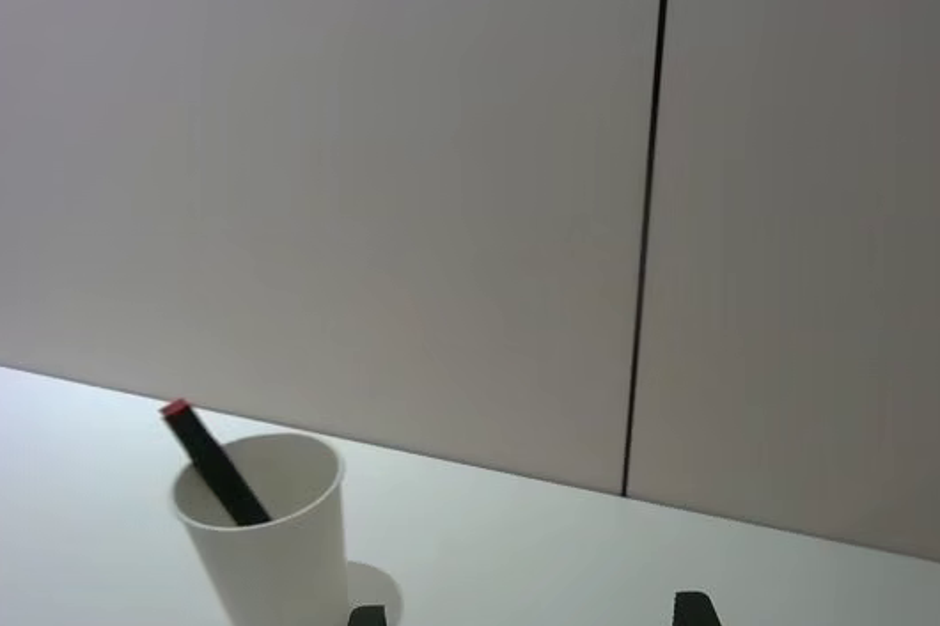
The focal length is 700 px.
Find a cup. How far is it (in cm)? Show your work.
Location: (275, 573)
Edges: (211, 579), (341, 514)
Size in the image = sqrt((341 - 211)^2 + (579 - 514)^2) = 145 px
Physical size ≈ 7.2 cm
Depth = focal length * physical size / size in the image = 700 * 7.2 / 145 = 34.8 cm
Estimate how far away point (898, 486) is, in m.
0.44
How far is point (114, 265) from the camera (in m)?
0.59
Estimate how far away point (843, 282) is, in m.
0.40
